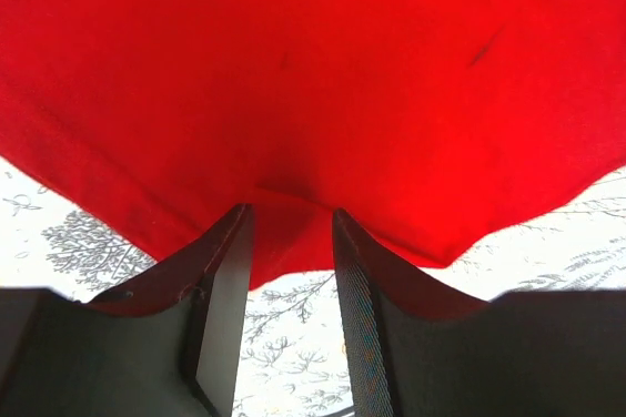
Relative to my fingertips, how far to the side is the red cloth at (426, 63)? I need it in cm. 4.3 right
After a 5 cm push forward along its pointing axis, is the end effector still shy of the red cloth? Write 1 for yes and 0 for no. 0
